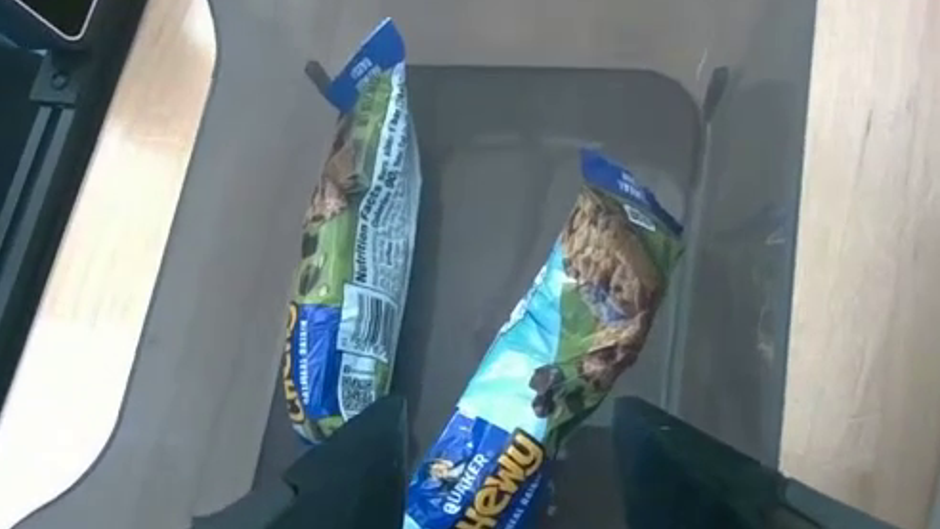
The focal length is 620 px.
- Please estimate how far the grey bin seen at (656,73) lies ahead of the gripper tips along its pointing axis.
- about 11.1 cm
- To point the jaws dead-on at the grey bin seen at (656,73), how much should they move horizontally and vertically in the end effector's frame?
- right: 5.2 cm, up: 6.3 cm
